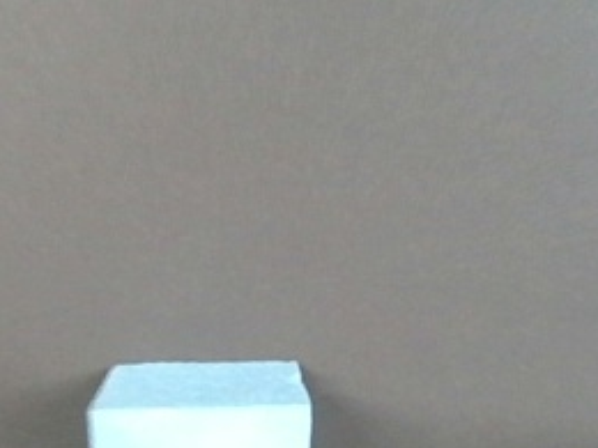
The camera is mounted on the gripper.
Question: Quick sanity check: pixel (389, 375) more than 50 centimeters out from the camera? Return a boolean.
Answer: False

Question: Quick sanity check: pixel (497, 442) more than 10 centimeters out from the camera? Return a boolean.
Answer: True

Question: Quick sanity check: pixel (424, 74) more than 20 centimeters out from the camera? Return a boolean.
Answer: True

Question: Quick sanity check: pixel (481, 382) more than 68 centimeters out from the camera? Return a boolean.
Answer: False

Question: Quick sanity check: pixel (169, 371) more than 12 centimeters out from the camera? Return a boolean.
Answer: True

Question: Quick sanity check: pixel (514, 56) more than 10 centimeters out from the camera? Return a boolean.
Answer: True

